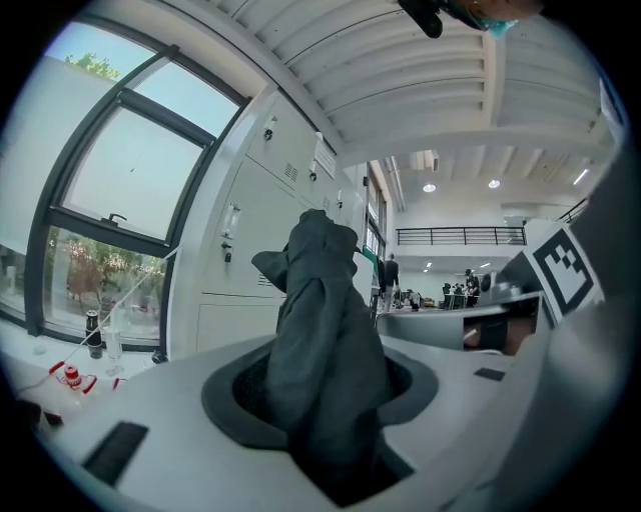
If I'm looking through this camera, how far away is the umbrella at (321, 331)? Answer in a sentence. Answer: The depth of the umbrella at (321, 331) is 7.5 centimetres.
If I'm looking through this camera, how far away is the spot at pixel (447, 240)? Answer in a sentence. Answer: The depth of the spot at pixel (447, 240) is 563.6 centimetres.
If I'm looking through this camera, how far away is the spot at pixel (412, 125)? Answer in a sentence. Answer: The depth of the spot at pixel (412, 125) is 123.5 centimetres.
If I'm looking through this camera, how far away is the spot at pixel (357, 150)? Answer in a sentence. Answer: The depth of the spot at pixel (357, 150) is 171.4 centimetres.
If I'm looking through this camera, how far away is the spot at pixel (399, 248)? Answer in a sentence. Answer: The depth of the spot at pixel (399, 248) is 693.5 centimetres.
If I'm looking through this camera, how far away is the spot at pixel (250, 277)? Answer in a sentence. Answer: The depth of the spot at pixel (250, 277) is 45.2 centimetres.
